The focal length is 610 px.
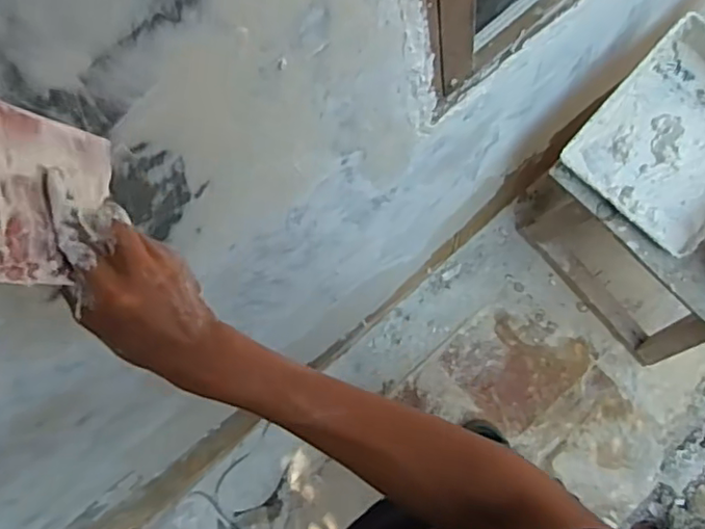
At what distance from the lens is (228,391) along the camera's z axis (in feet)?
1.43

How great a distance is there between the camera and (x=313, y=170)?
2.356 ft

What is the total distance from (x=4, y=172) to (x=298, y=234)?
1.527 feet

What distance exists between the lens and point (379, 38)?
0.59 metres

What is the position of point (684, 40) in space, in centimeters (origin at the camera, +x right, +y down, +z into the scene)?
(60.5, -41.2, 104.0)

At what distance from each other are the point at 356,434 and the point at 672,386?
1294 mm

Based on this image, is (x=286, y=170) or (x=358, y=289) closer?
(x=286, y=170)

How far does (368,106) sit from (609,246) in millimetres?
1045

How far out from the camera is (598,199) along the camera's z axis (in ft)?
3.36

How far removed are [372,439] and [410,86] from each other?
0.44m

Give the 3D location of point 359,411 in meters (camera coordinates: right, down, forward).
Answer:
(0.006, 0.102, 0.427)

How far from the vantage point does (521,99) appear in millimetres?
1010

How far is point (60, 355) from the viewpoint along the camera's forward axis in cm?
67.7

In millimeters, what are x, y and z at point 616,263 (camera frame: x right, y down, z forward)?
(689, -3, 1512)

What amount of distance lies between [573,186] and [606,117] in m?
0.13

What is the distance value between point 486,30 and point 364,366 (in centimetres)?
99.0

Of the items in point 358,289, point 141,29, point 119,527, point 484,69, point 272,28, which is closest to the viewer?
point 141,29

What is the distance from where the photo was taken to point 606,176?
1.02 metres

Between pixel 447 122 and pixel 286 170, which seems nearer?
pixel 286 170

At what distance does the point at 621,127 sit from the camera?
40.43 inches

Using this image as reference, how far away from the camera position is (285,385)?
43.7 centimetres

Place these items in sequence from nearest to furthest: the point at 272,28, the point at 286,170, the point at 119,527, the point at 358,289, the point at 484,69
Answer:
the point at 272,28
the point at 286,170
the point at 484,69
the point at 358,289
the point at 119,527

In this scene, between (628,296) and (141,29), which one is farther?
(628,296)
